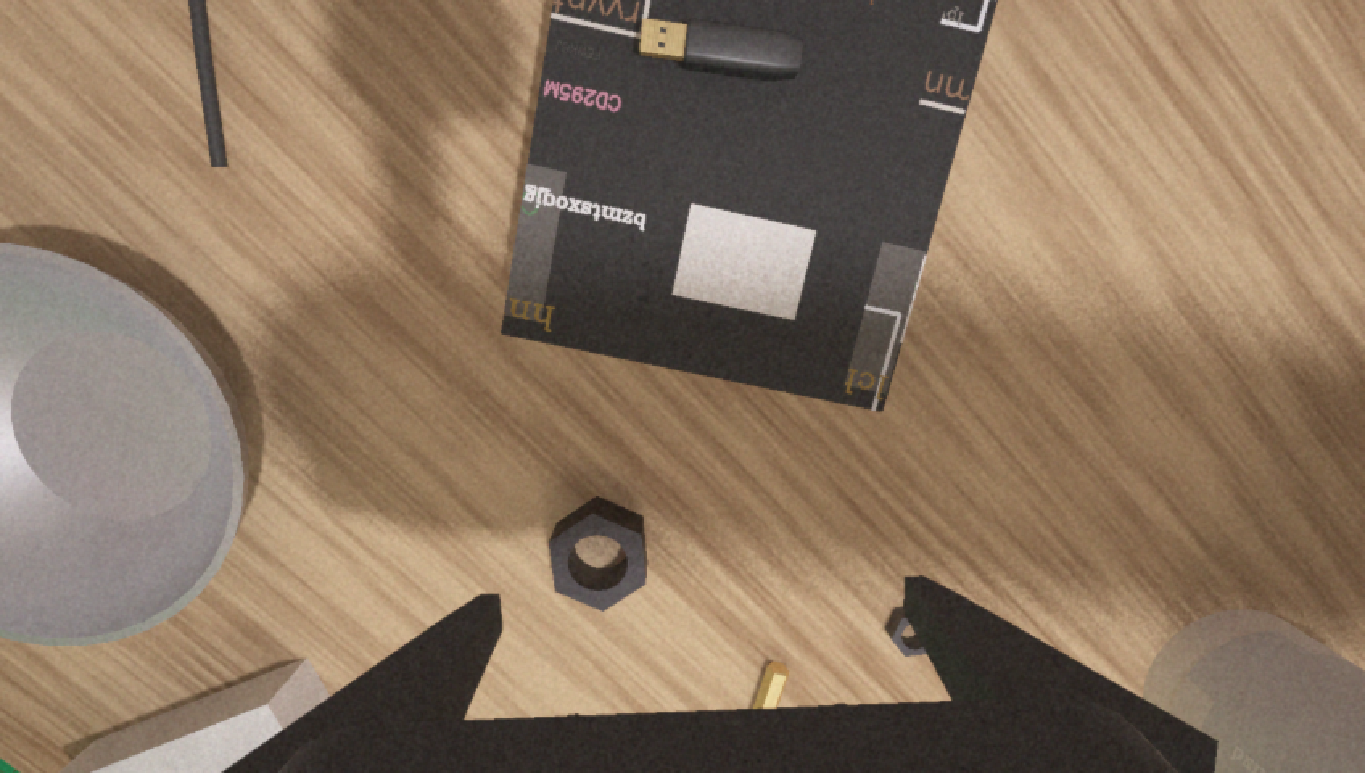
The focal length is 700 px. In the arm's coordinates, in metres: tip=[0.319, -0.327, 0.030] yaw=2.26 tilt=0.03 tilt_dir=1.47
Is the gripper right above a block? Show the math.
Block: pixel (208, 727)
Spot straight below the gripper: (689, 462)
Offset right in the picture ≈ -0.171 m
Offset up in the picture ≈ -0.077 m
Picture right, in the arm's axes = (cos(yaw), sin(yaw)) = (cos(2.26), sin(2.26)) = (-0.636, 0.772)
Picture up, in the arm's axes = (-sin(yaw), cos(yaw)) = (-0.772, -0.636)
Move = offset right × picture right + offset up × picture up = -0.171 × (-0.636, 0.772) + (-0.077) × (-0.772, -0.636) = (0.168, -0.083) m
Target = tip + move = (0.319, -0.327) + (0.168, -0.083) = (0.487, -0.410) m
Length of the move = √(0.168² + (-0.083)²) = 0.187 m
Lined up (within 0.02 m)? 0.187 ≥ 0.02, so no
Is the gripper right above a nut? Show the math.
Nut: pixel (586, 575)
Spot straight below the gripper: (689, 462)
Offset right in the picture ≈ -0.040 m
Offset up in the picture ≈ -0.037 m
Picture right, in the arm's axes = (cos(yaw), sin(yaw)) = (cos(2.26), sin(2.26)) = (-0.636, 0.772)
Picture up, in the arm's axes = (-sin(yaw), cos(yaw)) = (-0.772, -0.636)
Move = offset right × picture right + offset up × picture up = -0.040 × (-0.636, 0.772) + (-0.037) × (-0.772, -0.636) = (0.054, -0.007) m
Target = tip + move = (0.319, -0.327) + (0.054, -0.007) = (0.373, -0.334) m
Length of the move = √(0.054² + (-0.007)²) = 0.054 m
Lined up (within 0.02 m)? 0.054 ≥ 0.02, so no
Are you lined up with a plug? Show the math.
Plug: pixel (725, 49)
Spot straight below the gripper: (689, 462)
Offset right in the picture ≈ 0.015 m
Offset up in the picture ≈ 0.128 m
Picture right, in the arm's axes = (cos(yaw), sin(yaw)) = (cos(2.26), sin(2.26)) = (-0.636, 0.772)
Picture up, in the arm's axes = (-sin(yaw), cos(yaw)) = (-0.772, -0.636)
Move = offset right × picture right + offset up × picture up = 0.015 × (-0.636, 0.772) + 0.128 × (-0.772, -0.636) = (-0.108, -0.070) m
Target = tip + move = (0.319, -0.327) + (-0.108, -0.070) = (0.211, -0.397) m
Length of the move = √((-0.108)² + (-0.070)²) = 0.129 m
Lined up (within 0.02 m)? 0.129 ≥ 0.02, so no
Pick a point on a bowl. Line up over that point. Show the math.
Bowl: pixel (107, 456)
Spot straight below the gripper: (689, 462)
Offset right in the picture ≈ -0.203 m
Offset up in the picture ≈ 0.016 m
Picture right, in the arm's axes = (cos(yaw), sin(yaw)) = (cos(2.26), sin(2.26)) = (-0.636, 0.772)
Picture up, in the arm's axes = (-sin(yaw), cos(yaw)) = (-0.772, -0.636)
Move = offset right × picture right + offset up × picture up = -0.203 × (-0.636, 0.772) + 0.016 × (-0.772, -0.636) = (0.117, -0.167) m
Target = tip + move = (0.319, -0.327) + (0.117, -0.167) = (0.436, -0.494) m
Length of the move = √(0.117² + (-0.167)²) = 0.204 m
Already lined up (within 0.02 m)? 0.204 ≥ 0.02, so no
